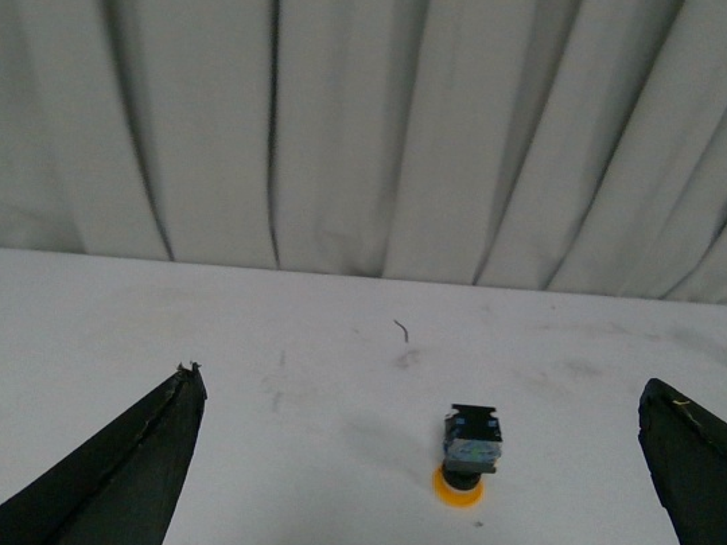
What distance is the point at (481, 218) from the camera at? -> 55.3cm
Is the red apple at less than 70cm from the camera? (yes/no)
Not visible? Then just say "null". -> null
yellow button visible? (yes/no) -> Yes
